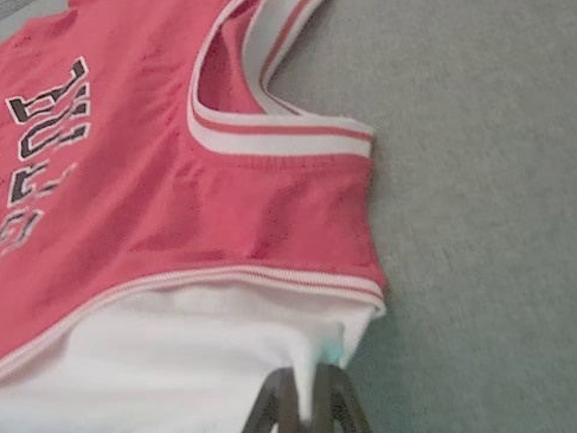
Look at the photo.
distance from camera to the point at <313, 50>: 29.4 centimeters
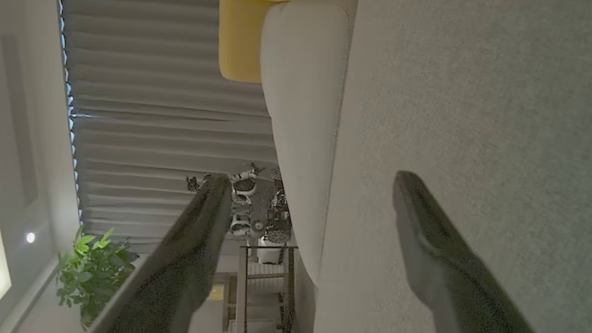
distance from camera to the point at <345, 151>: 39.5 centimeters
